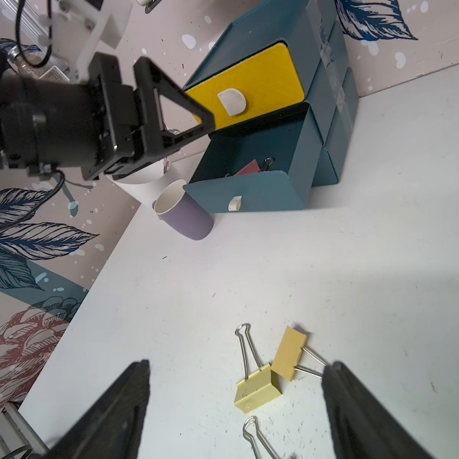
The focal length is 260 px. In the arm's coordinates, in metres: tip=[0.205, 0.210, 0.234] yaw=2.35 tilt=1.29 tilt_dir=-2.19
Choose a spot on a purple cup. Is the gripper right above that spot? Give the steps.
Purple cup: at (177, 209)
Spot straight below the gripper: (361, 450)
Offset right in the picture ≈ -0.197 m
Offset up in the picture ≈ 0.321 m
Picture right, in the arm's axes = (cos(yaw), sin(yaw)) = (cos(2.35), sin(2.35)) = (-0.703, 0.711)
Picture up, in the arm's axes = (-sin(yaw), cos(yaw)) = (-0.711, -0.703)
Move = offset right × picture right + offset up × picture up = -0.197 × (-0.703, 0.711) + 0.321 × (-0.711, -0.703) = (-0.090, -0.366) m
Goal = tip + move = (0.205, 0.210) + (-0.090, -0.366) = (0.115, -0.156) m
Distance to move = √((-0.090)² + (-0.366)²) = 0.377 m
Lined up (within 0.02 m)? 0.377 ≥ 0.02, so no
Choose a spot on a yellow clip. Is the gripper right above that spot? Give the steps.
Yellow clip: at (259, 389)
Spot straight below the gripper: (361, 450)
Offset right in the picture ≈ -0.087 m
Offset up in the picture ≈ 0.052 m
Picture right, in the arm's axes = (cos(yaw), sin(yaw)) = (cos(2.35), sin(2.35)) = (-0.703, 0.711)
Picture up, in the arm's axes = (-sin(yaw), cos(yaw)) = (-0.711, -0.703)
Move = offset right × picture right + offset up × picture up = -0.087 × (-0.703, 0.711) + 0.052 × (-0.711, -0.703) = (0.024, -0.098) m
Goal = tip + move = (0.205, 0.210) + (0.024, -0.098) = (0.229, 0.112) m
Distance to move = √(0.024² + (-0.098)²) = 0.101 m
Lined up (within 0.02 m)? 0.101 ≥ 0.02, so no
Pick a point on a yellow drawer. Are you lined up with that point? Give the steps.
Yellow drawer: at (264, 77)
Spot straight below the gripper: (361, 450)
Offset right in the picture ≈ 0.028 m, after correcting for the viewing angle (in raw pixels, the point is left of the landing spot)
Offset up in the picture ≈ 0.319 m
Picture right, in the arm's axes = (cos(yaw), sin(yaw)) = (cos(2.35), sin(2.35)) = (-0.703, 0.711)
Picture up, in the arm's axes = (-sin(yaw), cos(yaw)) = (-0.711, -0.703)
Move = offset right × picture right + offset up × picture up = 0.028 × (-0.703, 0.711) + 0.319 × (-0.711, -0.703) = (-0.246, -0.204) m
Goal = tip + move = (0.205, 0.210) + (-0.246, -0.204) = (-0.041, 0.006) m
Distance to move = √((-0.246)² + (-0.204)²) = 0.320 m
Lined up (within 0.02 m)? 0.320 ≥ 0.02, so no
